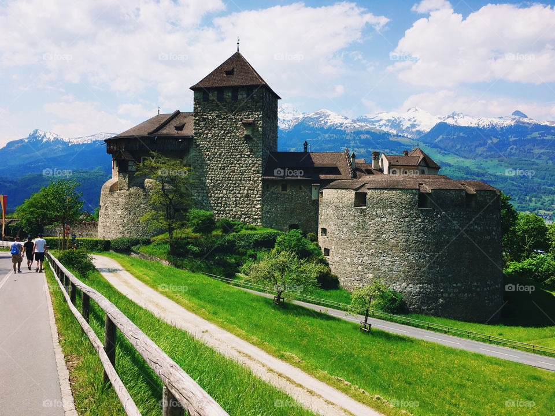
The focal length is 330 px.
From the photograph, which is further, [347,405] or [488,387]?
[488,387]

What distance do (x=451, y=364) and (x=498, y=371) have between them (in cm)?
260

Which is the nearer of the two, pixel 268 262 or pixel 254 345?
pixel 254 345

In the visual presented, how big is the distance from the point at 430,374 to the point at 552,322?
781 inches

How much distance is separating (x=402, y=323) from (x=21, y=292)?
2551cm

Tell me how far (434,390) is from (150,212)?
3008 centimetres

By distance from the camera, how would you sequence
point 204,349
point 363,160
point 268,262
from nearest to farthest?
point 204,349 < point 268,262 < point 363,160

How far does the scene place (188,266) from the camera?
3042 cm

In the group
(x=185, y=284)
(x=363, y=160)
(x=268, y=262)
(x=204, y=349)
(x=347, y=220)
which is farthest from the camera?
(x=363, y=160)

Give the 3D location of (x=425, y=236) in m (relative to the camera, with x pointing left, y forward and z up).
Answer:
(-12.81, 28.41, -2.47)

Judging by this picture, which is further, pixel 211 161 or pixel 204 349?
pixel 211 161

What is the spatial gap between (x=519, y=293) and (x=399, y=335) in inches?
762

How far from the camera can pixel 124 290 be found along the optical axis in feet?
63.4

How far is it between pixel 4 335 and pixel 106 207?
34472 millimetres

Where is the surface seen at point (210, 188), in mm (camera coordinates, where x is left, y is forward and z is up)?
(7720, 38031, 2306)

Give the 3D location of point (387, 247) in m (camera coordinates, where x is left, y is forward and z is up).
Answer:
(-9.82, 29.34, -3.48)

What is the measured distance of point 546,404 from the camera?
16500 mm

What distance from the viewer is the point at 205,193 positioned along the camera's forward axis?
38125 millimetres

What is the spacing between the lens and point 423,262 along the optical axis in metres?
28.4

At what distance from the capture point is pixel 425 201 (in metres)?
28.9

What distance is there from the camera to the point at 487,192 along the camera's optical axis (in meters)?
29.1

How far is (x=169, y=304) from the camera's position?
1795cm

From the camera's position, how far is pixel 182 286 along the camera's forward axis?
22.0m
